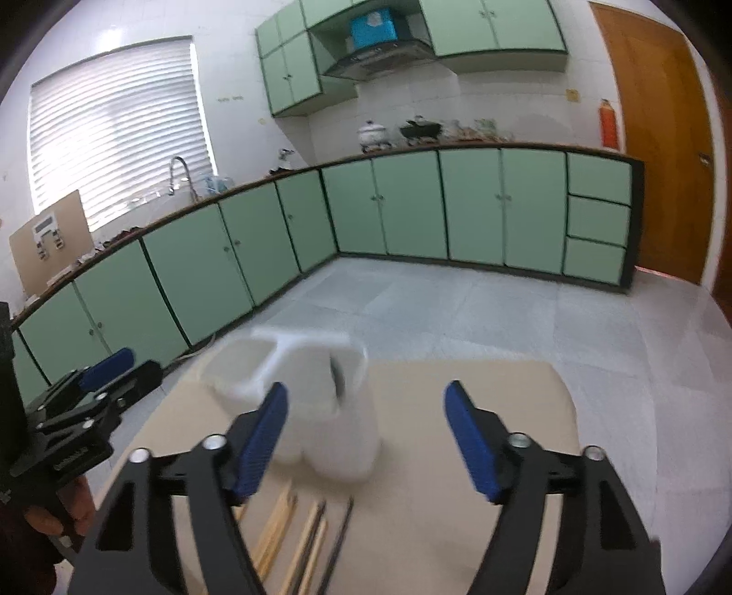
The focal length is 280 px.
**Question:** Given pixel (x=570, y=324) and the chopsticks at pixel (x=303, y=542), return the one farther from the camera.
**Answer:** Pixel (x=570, y=324).

**Question:** From the camera, how far is pixel (x=274, y=415)?
**Answer:** 9 centimeters.

**Question:** Guess how far pixel (x=560, y=108) is from the lens.
**Answer:** 114 centimeters.

**Question:** What's the distance to pixel (x=488, y=173) from the camera position?
**Answer:** 130 centimeters.

